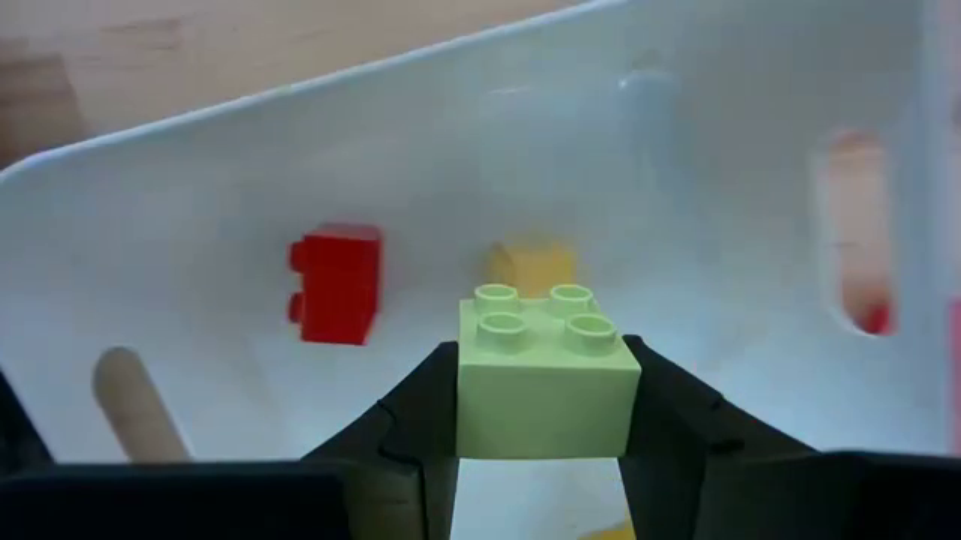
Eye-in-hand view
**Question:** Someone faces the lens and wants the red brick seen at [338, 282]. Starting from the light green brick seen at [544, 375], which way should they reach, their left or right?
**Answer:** Right

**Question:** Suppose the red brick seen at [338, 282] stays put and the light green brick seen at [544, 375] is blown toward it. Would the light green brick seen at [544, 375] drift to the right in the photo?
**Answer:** No

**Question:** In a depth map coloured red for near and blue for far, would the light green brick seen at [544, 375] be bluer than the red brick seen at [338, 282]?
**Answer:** No

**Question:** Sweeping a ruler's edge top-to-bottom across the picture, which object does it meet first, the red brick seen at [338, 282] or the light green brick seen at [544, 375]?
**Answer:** The red brick

